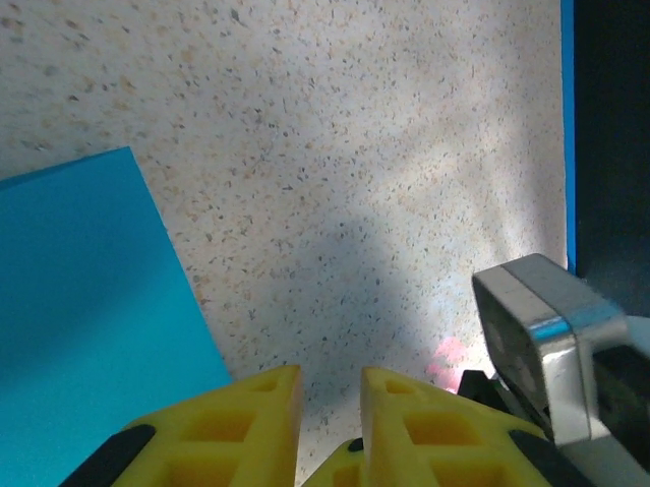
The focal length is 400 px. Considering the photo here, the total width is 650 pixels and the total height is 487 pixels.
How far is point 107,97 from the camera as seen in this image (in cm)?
12.0

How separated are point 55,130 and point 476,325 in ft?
0.988

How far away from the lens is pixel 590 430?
9.9cm

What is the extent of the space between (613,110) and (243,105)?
0.487m

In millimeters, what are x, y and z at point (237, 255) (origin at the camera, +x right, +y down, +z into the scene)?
(-35, 5, 157)

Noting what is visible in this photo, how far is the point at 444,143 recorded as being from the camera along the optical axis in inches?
10.17

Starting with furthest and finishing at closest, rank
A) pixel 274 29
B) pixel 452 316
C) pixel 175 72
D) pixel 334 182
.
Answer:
pixel 452 316 > pixel 334 182 > pixel 274 29 > pixel 175 72

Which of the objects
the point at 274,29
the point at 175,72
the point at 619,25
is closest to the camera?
the point at 175,72

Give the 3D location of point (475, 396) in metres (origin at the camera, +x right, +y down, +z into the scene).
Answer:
(0.061, 0.062, 0.159)

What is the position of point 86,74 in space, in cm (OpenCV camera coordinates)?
(-7.0, -5.0, 11.6)

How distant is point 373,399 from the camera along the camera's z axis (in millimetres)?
74

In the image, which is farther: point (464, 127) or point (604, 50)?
point (604, 50)

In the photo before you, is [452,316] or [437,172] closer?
[437,172]

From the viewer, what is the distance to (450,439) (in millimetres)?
70

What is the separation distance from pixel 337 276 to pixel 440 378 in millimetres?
139

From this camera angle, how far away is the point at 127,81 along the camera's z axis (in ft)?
0.405

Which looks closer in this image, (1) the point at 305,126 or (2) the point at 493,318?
(2) the point at 493,318

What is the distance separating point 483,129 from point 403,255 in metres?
0.132

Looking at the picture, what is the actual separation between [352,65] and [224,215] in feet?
0.332

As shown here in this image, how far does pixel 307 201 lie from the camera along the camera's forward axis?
18.0cm

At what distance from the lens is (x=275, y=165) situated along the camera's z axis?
16.6 centimetres

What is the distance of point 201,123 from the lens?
14.2cm

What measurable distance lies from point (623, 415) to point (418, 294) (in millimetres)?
164
